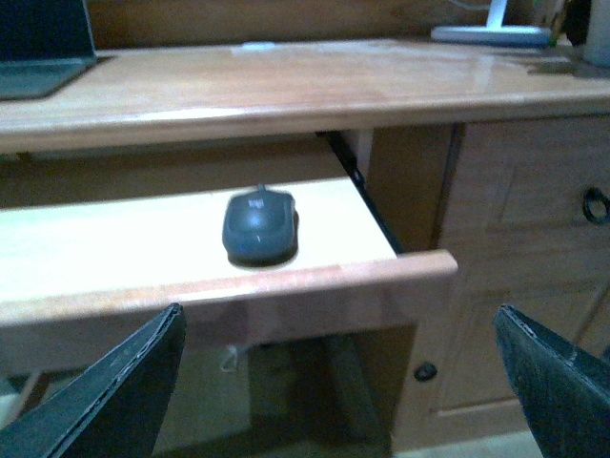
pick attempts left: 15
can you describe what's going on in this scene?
a wooden desk has a pale shelf sliding out from under its top, with a dark computer mouse sitting on it. there's a wooden cabinet with dark knobs on the right and a few partly visible items up on the desktop. two dark gripper fingers poke in from the bottom corners.
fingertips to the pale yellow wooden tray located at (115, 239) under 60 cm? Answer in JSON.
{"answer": true}
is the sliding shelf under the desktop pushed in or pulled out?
pulled out
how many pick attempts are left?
15 attempts
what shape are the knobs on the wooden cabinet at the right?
round
